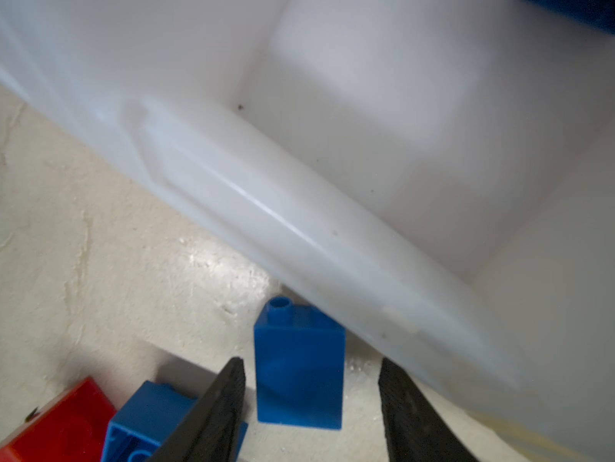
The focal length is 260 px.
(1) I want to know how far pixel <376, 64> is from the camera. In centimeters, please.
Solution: 7.9 centimeters
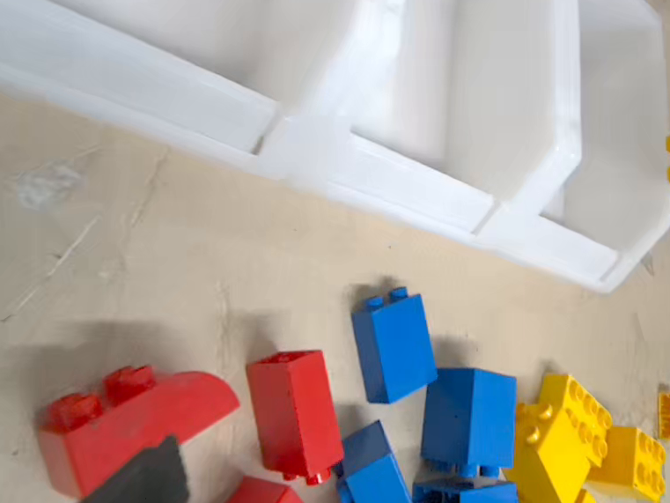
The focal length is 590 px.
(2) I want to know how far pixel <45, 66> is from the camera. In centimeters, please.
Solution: 19.2 centimeters
